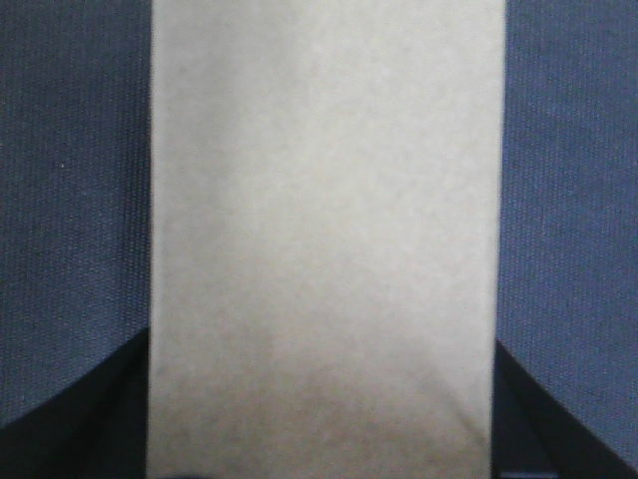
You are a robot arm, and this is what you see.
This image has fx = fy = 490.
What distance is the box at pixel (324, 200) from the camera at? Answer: Looks like 8.0 cm.
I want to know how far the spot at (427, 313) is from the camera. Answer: That's 8.0 cm.
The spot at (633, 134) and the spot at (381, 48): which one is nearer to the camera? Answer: The spot at (381, 48) is nearer the lens.
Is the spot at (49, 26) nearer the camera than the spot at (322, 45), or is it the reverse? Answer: The spot at (322, 45) is closer.
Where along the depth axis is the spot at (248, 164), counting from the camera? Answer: The camera is 8.0 cm from the spot at (248, 164).
